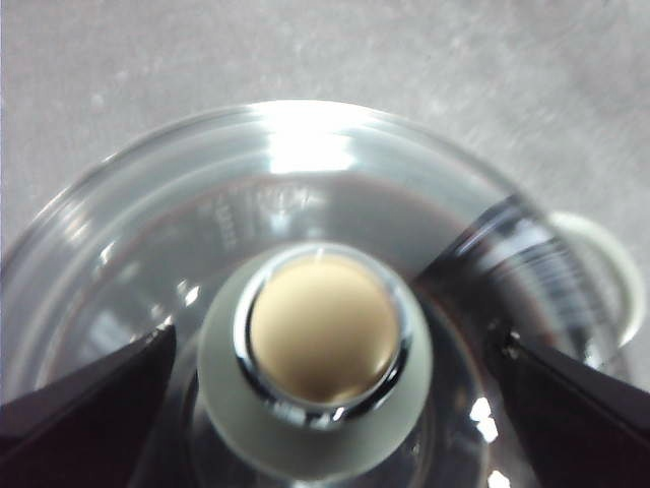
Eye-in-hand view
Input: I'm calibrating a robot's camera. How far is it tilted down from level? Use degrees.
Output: 63
